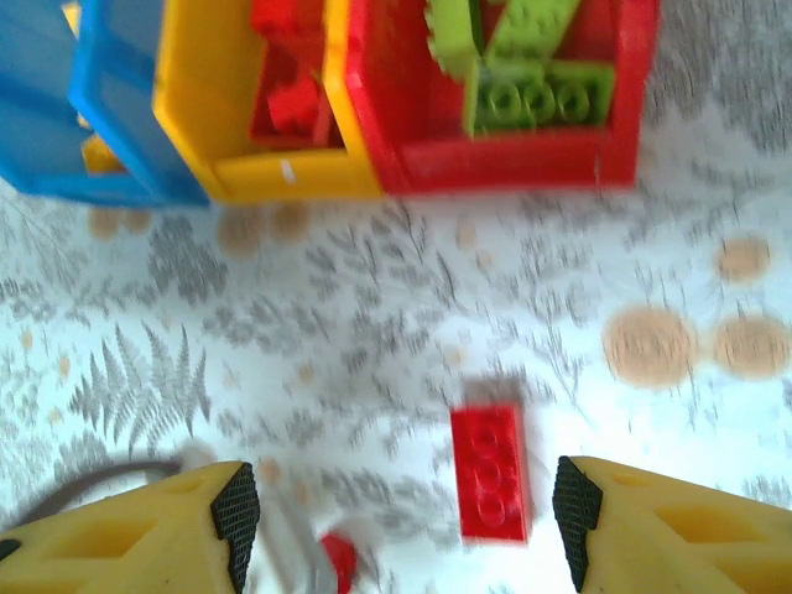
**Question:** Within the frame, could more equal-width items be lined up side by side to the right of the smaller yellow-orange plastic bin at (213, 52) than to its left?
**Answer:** yes

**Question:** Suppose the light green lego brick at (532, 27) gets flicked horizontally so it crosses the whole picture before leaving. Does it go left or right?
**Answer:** left

